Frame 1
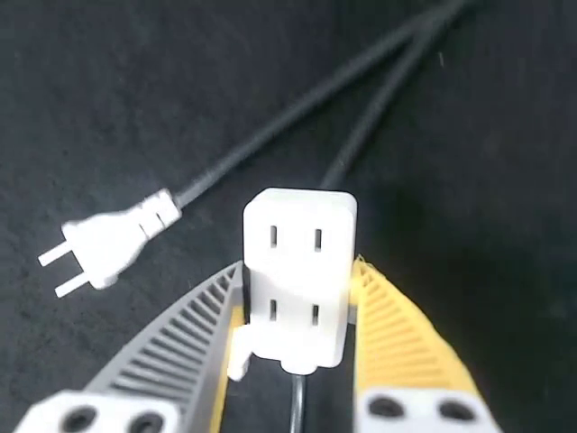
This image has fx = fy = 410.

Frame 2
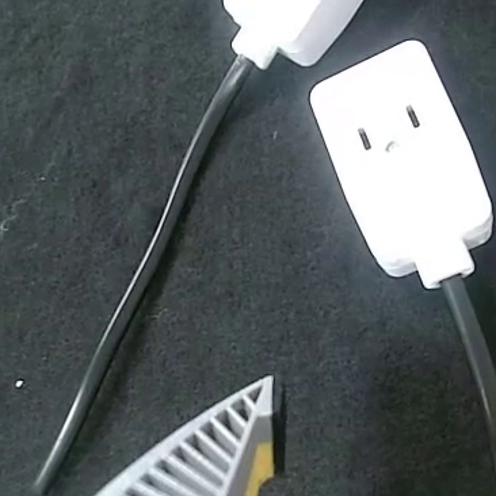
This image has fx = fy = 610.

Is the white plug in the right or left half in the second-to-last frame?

left

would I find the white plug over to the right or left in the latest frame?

right

